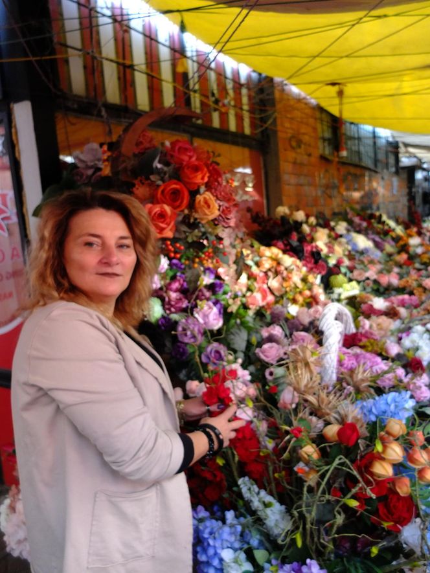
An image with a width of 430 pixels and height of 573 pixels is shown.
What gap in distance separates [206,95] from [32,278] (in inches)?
97.4

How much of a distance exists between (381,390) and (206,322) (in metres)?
0.56

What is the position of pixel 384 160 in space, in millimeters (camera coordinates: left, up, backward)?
(-2554, 1904, -6773)

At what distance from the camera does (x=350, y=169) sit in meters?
5.39

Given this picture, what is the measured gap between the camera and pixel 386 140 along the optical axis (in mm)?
6539

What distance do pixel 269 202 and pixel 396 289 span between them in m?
1.49

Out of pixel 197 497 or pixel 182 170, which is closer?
pixel 197 497

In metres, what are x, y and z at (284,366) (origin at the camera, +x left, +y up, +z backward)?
(-0.19, -0.21, -1.20)

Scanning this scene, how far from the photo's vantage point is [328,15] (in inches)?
67.1

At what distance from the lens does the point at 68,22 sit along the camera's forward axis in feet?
6.24

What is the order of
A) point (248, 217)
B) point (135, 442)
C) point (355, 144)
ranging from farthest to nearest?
point (355, 144)
point (248, 217)
point (135, 442)

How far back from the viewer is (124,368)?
79cm

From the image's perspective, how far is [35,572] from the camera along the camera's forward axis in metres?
0.93

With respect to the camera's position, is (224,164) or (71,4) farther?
(224,164)

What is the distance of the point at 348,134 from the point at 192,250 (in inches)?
185

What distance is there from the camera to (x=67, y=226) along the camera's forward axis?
0.92 meters

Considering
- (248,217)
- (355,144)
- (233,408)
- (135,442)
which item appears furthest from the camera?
(355,144)

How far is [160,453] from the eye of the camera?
80cm

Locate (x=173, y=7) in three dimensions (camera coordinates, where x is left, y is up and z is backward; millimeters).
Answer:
(153, 1020, -1642)

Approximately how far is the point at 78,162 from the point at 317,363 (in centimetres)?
102

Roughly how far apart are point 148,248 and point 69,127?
44.5 inches

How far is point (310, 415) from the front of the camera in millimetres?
996

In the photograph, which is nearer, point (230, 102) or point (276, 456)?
point (276, 456)
